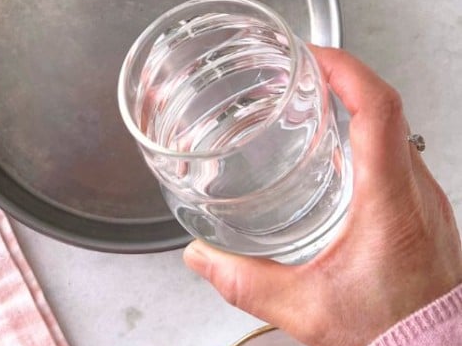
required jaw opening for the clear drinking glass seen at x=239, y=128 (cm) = 8.2
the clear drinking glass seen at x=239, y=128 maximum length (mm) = 120
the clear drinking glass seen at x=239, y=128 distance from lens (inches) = 26.0
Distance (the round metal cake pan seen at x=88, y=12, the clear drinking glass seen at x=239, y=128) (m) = 0.106
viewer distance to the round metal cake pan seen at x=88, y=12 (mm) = 725
